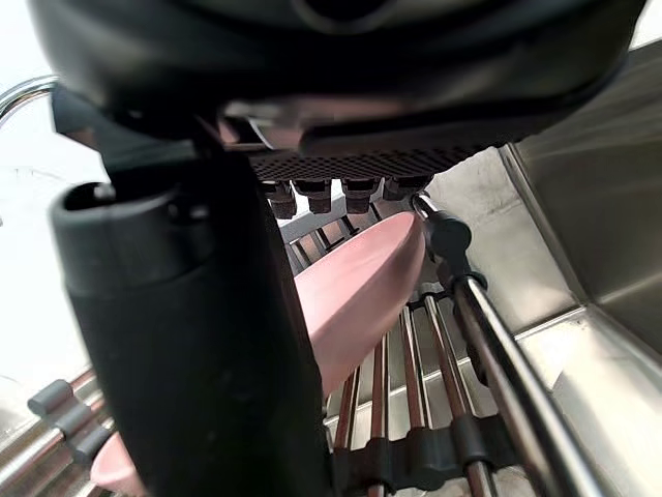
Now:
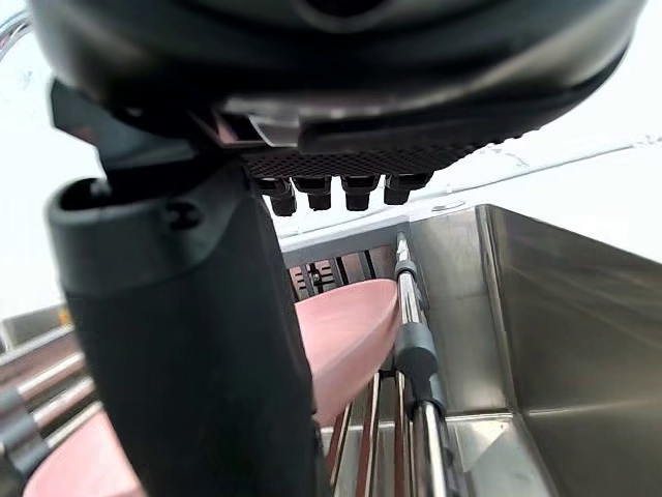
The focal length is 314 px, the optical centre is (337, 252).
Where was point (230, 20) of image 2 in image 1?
on the gripper
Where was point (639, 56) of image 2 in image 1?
out of view
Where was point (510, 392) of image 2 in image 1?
[576, 288]
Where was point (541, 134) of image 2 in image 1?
hidden
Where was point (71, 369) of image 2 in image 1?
hidden
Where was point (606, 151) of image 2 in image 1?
hidden
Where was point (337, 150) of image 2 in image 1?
on the gripper
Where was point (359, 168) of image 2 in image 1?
on the gripper
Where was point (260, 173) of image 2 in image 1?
on the gripper
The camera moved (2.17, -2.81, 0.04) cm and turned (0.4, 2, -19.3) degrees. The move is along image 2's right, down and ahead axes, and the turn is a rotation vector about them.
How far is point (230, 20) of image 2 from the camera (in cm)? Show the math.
In image 1: it moves with the camera, so can't triangulate
Depth: about 3.9 cm
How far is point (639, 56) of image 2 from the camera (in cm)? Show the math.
In image 1: out of view, so can't triangulate
Depth: about 32.7 cm
